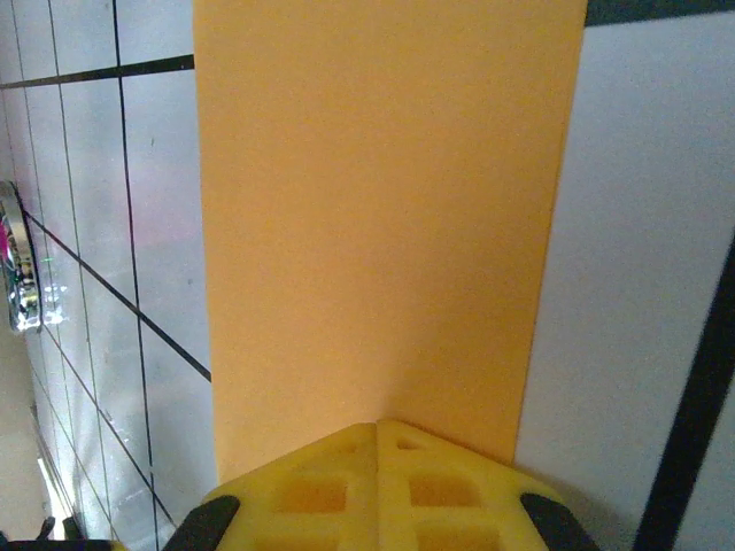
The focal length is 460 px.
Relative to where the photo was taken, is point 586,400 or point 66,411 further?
point 66,411

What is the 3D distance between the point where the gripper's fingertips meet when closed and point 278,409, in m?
0.04

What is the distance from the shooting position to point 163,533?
0.768 ft

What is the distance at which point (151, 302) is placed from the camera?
0.618 feet

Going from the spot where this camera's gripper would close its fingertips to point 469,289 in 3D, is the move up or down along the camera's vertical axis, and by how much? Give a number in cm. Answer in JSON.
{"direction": "up", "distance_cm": 3.3}

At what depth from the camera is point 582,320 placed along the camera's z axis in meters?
0.06

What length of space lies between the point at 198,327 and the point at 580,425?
129mm

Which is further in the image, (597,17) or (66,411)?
(66,411)

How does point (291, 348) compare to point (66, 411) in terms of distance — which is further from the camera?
point (66, 411)

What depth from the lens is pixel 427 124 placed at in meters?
0.07

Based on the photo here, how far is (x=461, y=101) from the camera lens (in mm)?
69

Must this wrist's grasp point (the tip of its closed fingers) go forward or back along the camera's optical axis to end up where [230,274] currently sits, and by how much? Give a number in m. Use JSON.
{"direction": "forward", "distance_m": 0.038}

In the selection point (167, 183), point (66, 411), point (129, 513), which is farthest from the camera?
point (66, 411)

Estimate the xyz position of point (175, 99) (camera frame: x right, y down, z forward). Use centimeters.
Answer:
(-6.0, -5.7, 14.1)

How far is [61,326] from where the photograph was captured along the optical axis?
13.73 inches

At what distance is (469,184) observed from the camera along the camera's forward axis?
0.231ft

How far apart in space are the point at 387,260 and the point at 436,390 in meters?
0.03

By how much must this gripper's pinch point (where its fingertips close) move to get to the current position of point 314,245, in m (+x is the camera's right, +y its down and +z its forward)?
(-0.014, -0.042, 0.008)

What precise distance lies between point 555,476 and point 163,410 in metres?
0.18

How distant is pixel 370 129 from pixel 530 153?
0.03 meters

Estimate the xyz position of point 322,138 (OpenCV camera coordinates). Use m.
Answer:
(-0.009, -0.029, 0.093)

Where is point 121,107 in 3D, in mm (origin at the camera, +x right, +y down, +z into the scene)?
(-97, -69, 178)

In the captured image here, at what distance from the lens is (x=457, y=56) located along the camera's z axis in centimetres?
6.8

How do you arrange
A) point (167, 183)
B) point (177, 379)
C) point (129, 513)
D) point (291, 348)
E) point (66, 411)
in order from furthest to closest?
point (66, 411)
point (129, 513)
point (177, 379)
point (167, 183)
point (291, 348)

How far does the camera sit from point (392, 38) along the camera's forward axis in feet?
0.25

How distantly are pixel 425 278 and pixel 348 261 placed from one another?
2.0cm

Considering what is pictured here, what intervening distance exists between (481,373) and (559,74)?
4.6 centimetres
